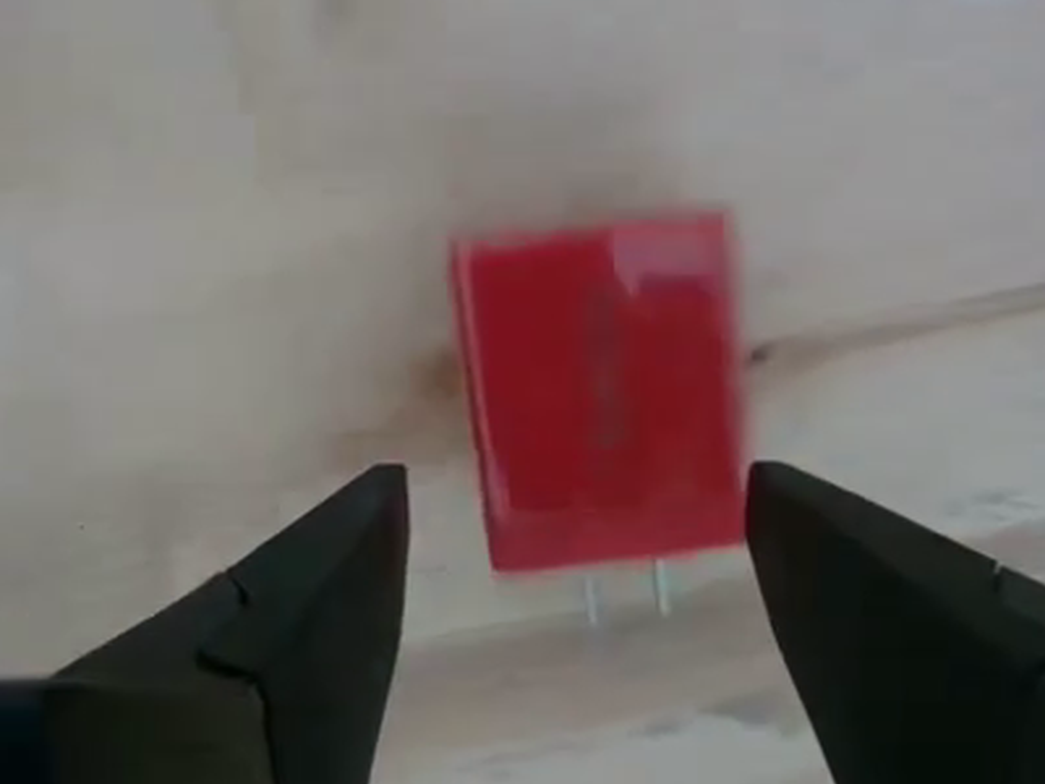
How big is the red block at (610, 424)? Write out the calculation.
True size ≈ 5.5 cm
Opposite edges: (587, 228), (627, 560)
Size in pixels = √((627 − 587)² + (560 − 228)²) = 334 px
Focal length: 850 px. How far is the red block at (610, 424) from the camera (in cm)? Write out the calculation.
Distance from the camera = focal length × true size / size in pixels = 850 × 5.5 / 334 = 14.0 cm
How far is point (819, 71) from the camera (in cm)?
16.3
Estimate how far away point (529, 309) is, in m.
0.14
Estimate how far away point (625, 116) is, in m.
0.17
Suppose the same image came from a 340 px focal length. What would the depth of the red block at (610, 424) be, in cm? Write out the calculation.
Distance from the camera = focal length × true size / size in pixels = 340 × 5.5 / 334 = 5.6 cm
